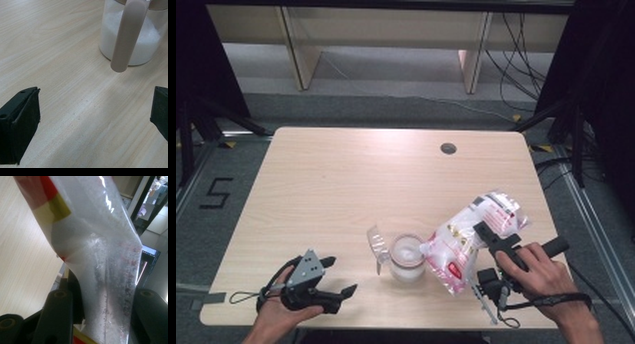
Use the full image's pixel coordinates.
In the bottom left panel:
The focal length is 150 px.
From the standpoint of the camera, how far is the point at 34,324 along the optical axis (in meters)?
0.066

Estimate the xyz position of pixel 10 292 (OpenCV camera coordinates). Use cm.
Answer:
(-14.1, 6.2, 28.8)

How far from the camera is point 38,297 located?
0.411 metres

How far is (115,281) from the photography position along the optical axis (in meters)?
0.072

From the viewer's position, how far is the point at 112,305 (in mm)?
72

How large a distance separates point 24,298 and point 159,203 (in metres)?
3.292

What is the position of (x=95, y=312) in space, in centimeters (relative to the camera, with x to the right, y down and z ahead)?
(0.6, 2.5, 7.4)

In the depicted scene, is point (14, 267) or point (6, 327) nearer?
point (6, 327)

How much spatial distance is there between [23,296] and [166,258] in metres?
4.064

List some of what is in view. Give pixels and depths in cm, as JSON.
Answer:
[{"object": "bag", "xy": [96, 246], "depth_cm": 7.3}]

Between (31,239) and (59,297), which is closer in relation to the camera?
(59,297)

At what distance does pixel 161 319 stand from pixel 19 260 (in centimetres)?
26.2

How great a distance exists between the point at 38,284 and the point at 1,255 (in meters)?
0.166

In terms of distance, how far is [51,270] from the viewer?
42.1cm

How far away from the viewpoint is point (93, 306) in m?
0.075

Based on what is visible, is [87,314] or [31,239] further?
[31,239]

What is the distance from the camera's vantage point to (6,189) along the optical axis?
0.193m

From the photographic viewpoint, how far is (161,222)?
12.766ft
